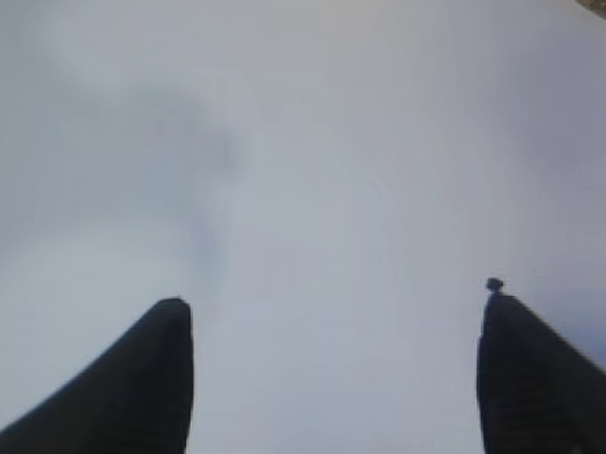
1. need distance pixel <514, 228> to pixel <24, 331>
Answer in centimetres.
roughly 24.9 centimetres
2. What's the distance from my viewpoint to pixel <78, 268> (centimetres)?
roughly 34.5 centimetres
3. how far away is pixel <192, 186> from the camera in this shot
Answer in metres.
roughly 0.346 metres
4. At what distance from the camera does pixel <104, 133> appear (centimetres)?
roughly 34.6 centimetres
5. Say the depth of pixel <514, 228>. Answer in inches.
roughly 13.7 inches
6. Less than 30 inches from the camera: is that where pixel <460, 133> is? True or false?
true
